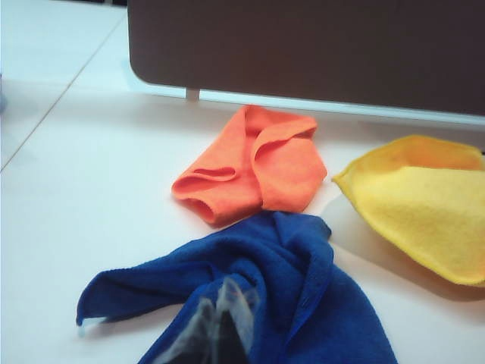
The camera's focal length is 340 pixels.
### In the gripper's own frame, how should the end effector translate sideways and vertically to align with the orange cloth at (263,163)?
Right 2.4 cm and down 10.1 cm

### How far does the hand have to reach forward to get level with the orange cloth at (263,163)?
31.1 cm

